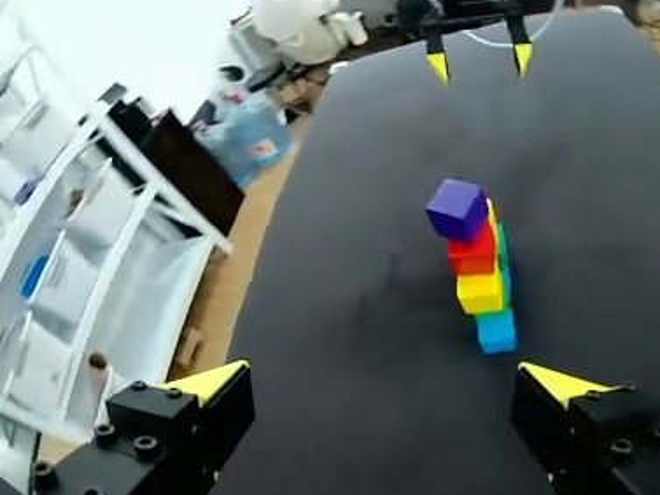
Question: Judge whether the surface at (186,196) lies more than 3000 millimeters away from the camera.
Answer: No

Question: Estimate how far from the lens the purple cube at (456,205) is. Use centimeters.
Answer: Close to 23.0 centimeters.

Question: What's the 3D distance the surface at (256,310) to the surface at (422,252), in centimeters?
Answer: About 23.0 centimeters apart.

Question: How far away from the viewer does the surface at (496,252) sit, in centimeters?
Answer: The camera is 25.7 centimeters from the surface at (496,252).

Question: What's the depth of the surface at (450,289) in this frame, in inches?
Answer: Estimated at 14.2 inches.

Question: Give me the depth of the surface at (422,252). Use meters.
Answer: About 0.404 meters.

